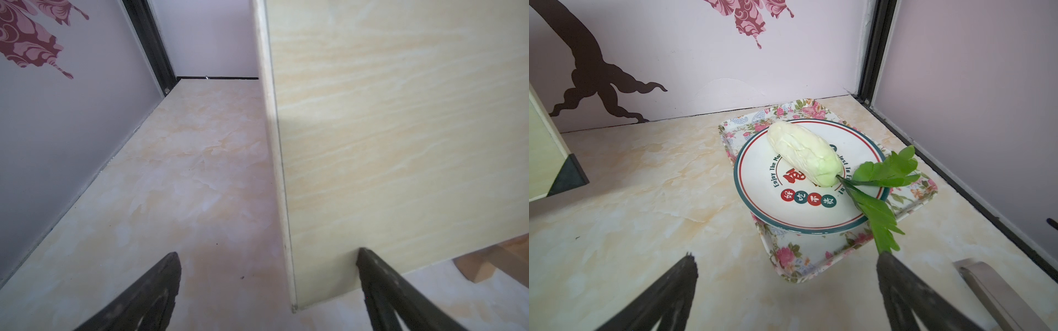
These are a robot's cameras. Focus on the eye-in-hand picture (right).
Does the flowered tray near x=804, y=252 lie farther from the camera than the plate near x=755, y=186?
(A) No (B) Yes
A
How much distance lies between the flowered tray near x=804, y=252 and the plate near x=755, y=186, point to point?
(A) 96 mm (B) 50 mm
A
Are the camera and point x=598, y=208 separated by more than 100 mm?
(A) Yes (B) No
A
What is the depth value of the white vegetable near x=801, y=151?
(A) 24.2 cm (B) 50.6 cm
A
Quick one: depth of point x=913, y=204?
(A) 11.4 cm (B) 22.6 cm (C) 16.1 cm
B
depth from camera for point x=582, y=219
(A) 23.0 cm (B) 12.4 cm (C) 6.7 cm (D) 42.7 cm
A
